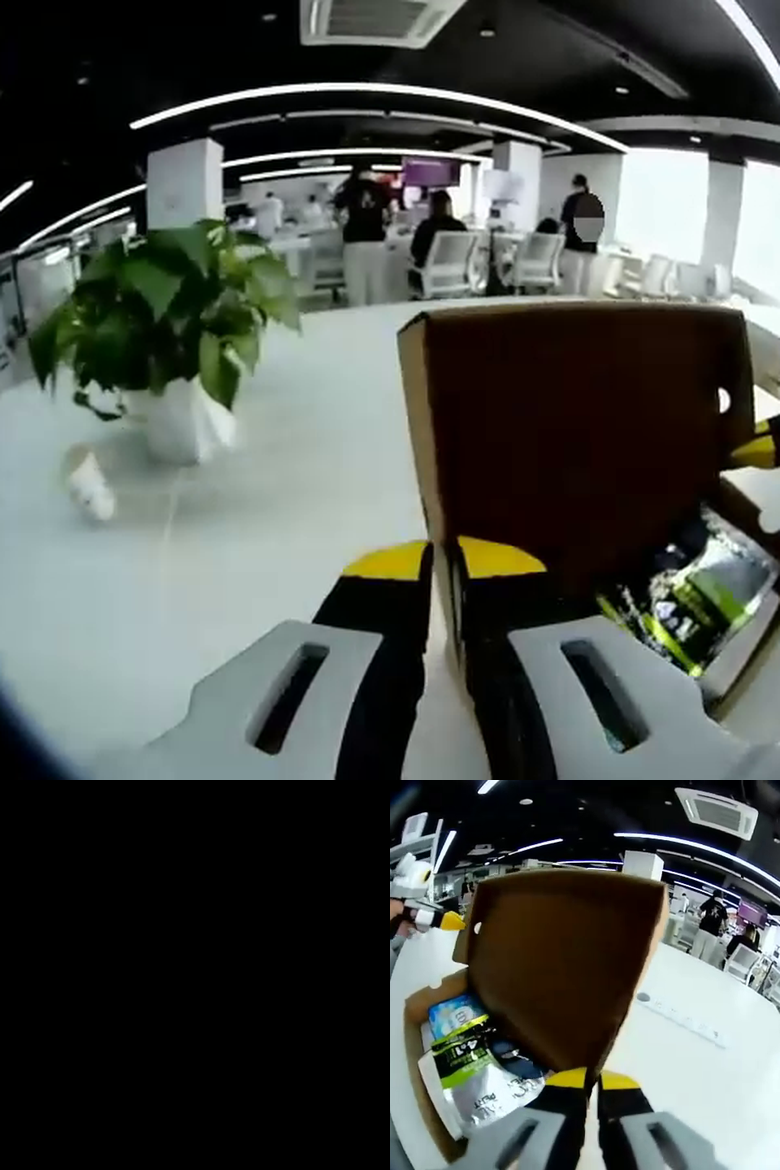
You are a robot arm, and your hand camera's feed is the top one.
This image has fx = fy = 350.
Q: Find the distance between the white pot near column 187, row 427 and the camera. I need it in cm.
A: 37.9 centimetres
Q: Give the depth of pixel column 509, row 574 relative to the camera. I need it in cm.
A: 8.0 centimetres
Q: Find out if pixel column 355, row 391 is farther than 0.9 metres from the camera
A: No
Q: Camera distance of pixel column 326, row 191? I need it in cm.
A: 572.2 centimetres
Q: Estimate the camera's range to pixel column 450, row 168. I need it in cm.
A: 290.6 centimetres
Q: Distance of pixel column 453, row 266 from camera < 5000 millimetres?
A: Yes
